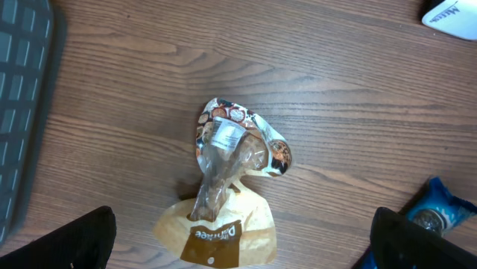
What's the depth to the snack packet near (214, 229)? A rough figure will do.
Approximately 0.29m
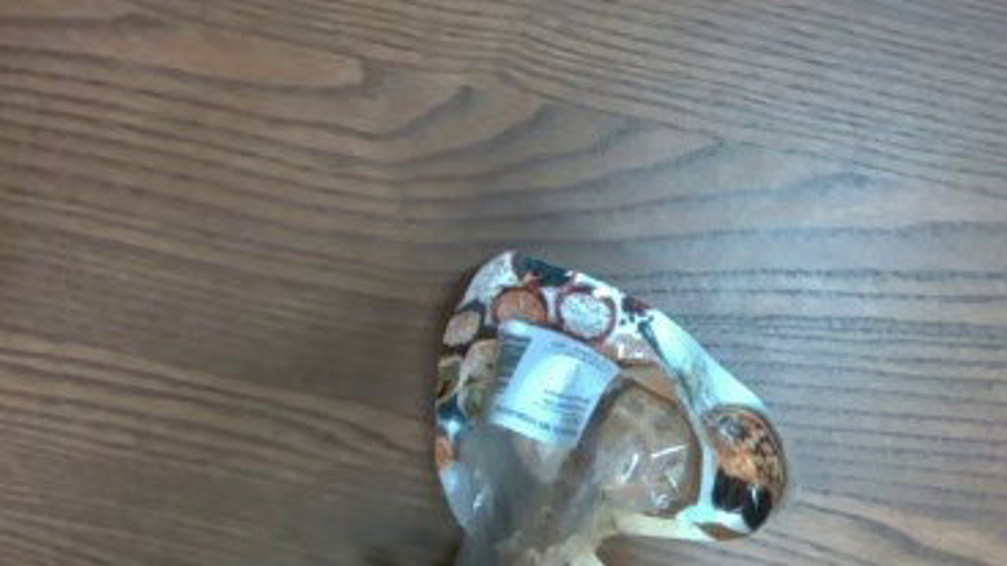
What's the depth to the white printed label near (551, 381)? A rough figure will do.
Approximately 0.29m
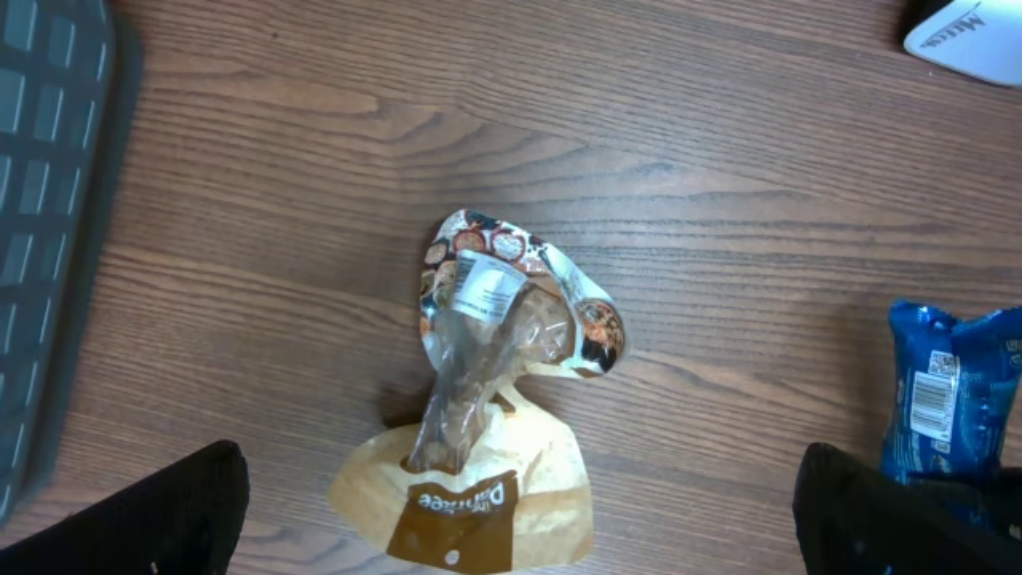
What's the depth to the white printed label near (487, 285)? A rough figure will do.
Approximately 0.29m
